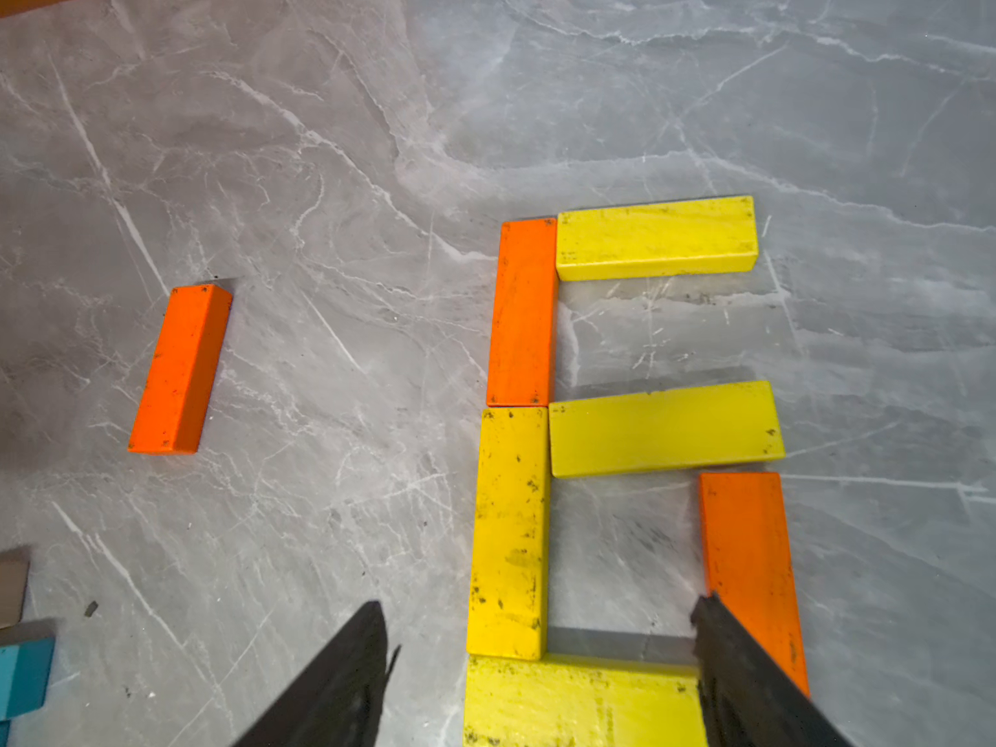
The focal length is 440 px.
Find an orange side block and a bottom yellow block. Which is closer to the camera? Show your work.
Orange side block: at (169, 421), depth ≈ 22.7 cm
Bottom yellow block: at (605, 714), depth ≈ 15.3 cm
Compare the depths: 15.3 < 22.7
Closer: bottom yellow block
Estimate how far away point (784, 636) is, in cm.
14.9
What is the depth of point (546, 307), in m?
0.202
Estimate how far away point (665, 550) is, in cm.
17.7
